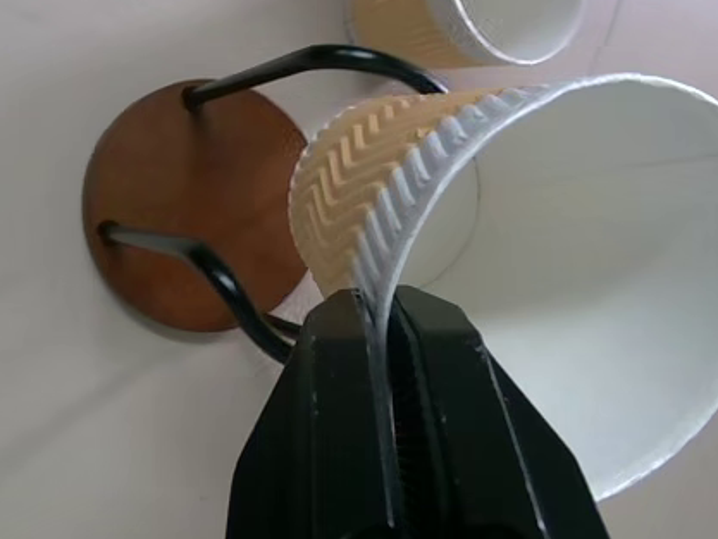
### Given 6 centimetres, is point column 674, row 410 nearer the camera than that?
nope

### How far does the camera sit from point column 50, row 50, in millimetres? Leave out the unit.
252

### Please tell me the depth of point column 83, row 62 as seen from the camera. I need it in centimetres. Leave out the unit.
26.0

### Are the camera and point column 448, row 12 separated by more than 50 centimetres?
nope

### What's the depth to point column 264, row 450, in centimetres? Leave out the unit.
6.7

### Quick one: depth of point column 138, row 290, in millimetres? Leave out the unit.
268

